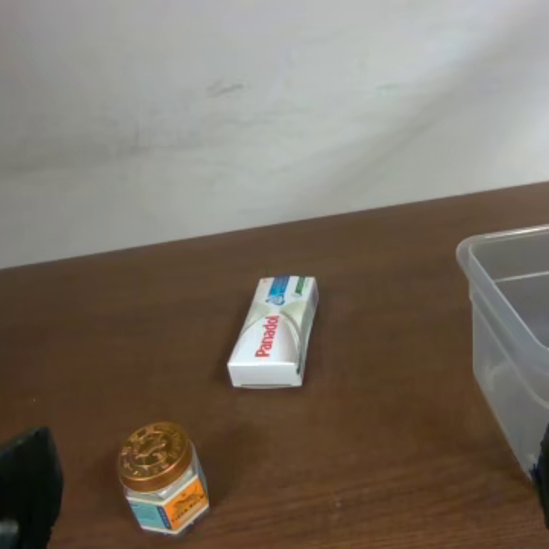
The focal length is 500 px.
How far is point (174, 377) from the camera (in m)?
0.391
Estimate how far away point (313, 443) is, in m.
0.315
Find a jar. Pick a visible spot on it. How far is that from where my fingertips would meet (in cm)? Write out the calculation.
Where the fingertips would meet: pixel (298, 450), depth ≈ 9.5 cm
Jar: pixel (160, 475), depth ≈ 24.8 cm
Forward = object depth - fingertip depth = 24.8 - 9.5 = 15.3 cm
Right of the fingertips ≈ -7.1 cm
Down from the fingertips ≈ 6.7 cm
Straight-line distance = √(forward² + right² + down²) = √(15.3² + (-7.1)² + 6.7²) = 18.1 cm
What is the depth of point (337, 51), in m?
0.535
